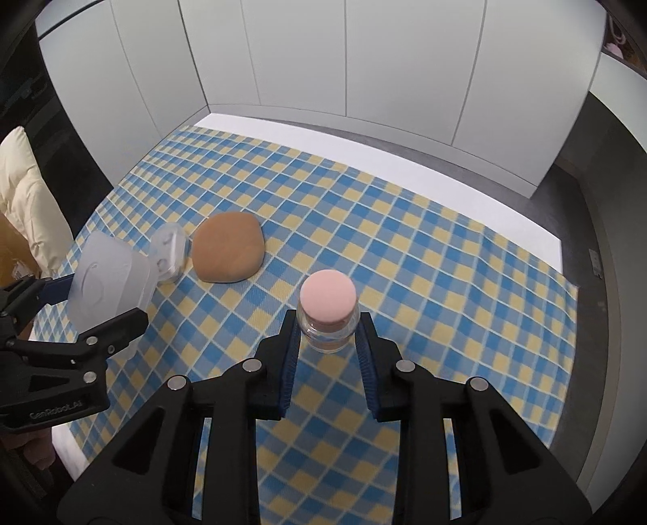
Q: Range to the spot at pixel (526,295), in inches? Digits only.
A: 6.4
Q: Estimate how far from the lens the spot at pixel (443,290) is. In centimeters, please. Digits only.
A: 17.3
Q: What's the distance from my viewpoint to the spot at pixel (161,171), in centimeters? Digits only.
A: 27.0
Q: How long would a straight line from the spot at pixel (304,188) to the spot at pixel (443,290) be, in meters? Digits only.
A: 0.154
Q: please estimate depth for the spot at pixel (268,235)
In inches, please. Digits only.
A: 8.1
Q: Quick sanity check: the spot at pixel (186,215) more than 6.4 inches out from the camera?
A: Yep.
